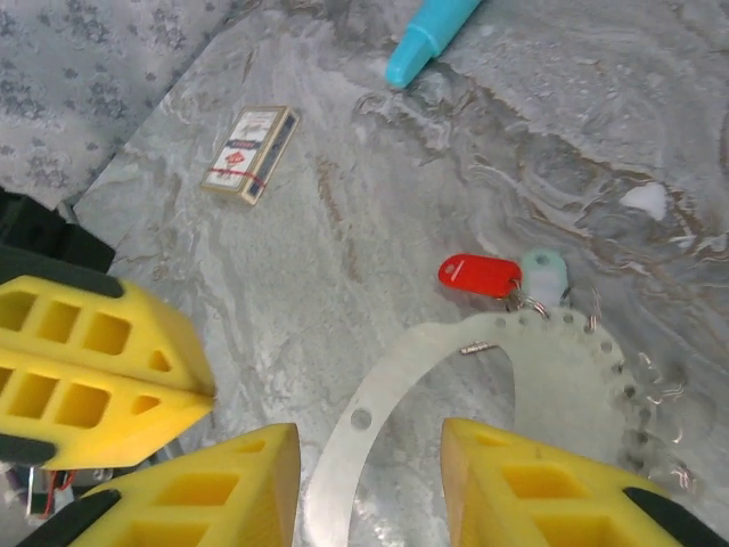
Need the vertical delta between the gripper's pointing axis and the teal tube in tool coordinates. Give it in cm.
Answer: up by 10.1 cm
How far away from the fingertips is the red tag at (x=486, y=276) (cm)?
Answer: 15.5 cm
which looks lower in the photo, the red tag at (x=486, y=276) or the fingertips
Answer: the fingertips
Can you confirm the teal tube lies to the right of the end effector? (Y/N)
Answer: Y
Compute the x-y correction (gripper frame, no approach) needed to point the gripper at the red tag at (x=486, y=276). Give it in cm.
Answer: right by 6.2 cm and down by 2.8 cm
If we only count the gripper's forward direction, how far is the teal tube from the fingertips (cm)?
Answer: 28.7 cm
